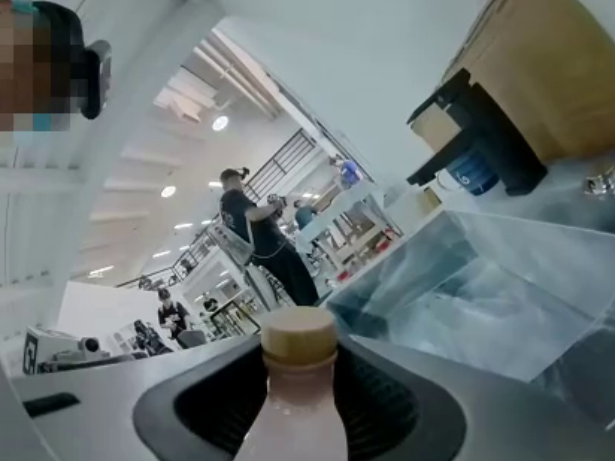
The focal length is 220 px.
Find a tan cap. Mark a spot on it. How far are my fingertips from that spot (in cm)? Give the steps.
Where the fingertips would meet: at (293, 335), depth ≈ 10.7 cm
Tan cap: at (300, 337), depth ≈ 8.8 cm
Forward = object depth - fingertip depth = 8.8 - 10.7 = -1.9 cm
Right of the fingertips ≈ 0.4 cm
Down from the fingertips ≈ -0.8 cm
Distance = √(forward² + right² + down²) = √((-1.9)² + 0.4² + (-0.8)²) = 2.1 cm
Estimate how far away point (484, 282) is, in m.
0.345
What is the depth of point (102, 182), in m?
1.712
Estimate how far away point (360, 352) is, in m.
0.084
